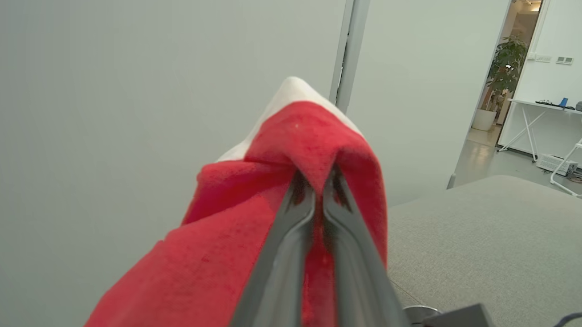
(1) distance camera point <536, 282>
Measure in inches. Round it. Return JSON.
Solution: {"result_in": 18}
(2) Depth estimate for point <91, 191>, please. Measure in inches. Round it. Return JSON.
Solution: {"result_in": 20}
(3) Let me know whether point <330, 88> is farther from the camera than 70 inches. Return JSON.
Solution: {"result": false}
